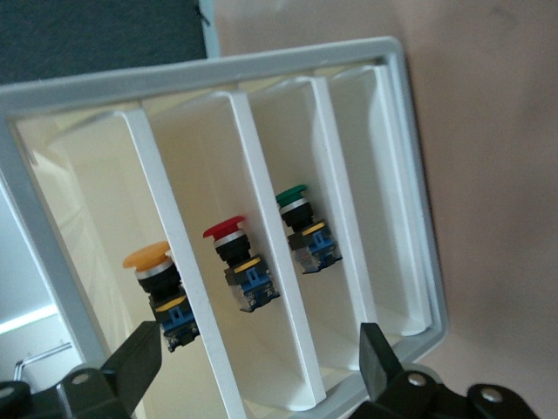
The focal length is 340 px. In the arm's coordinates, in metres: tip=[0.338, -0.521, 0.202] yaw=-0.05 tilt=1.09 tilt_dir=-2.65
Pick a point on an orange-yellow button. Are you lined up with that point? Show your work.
Orange-yellow button: at (157, 279)
Spot straight below the gripper: (498, 213)
Gap right in the image: about -0.115 m
Gap up in the image: about -0.037 m
Image right, in the arm's axes = (cos(yaw), sin(yaw)) = (cos(-0.05), sin(-0.05)) = (0.999, -0.050)
Image up, in the arm's axes = (-sin(yaw), cos(yaw)) = (0.050, 0.999)
Move = gap right * image right + gap up * image up = -0.115 * (0.999, -0.050) + (-0.037) * (0.050, 0.999) = (-0.117, -0.031) m
Goal = tip + move = (0.338, -0.521) + (-0.117, -0.031) = (0.221, -0.552) m
Length of the move = sqrt((-0.117)^2 + (-0.031)^2) = 0.121 m
Lined up (within 0.02 m)? 0.121 >= 0.02, so no
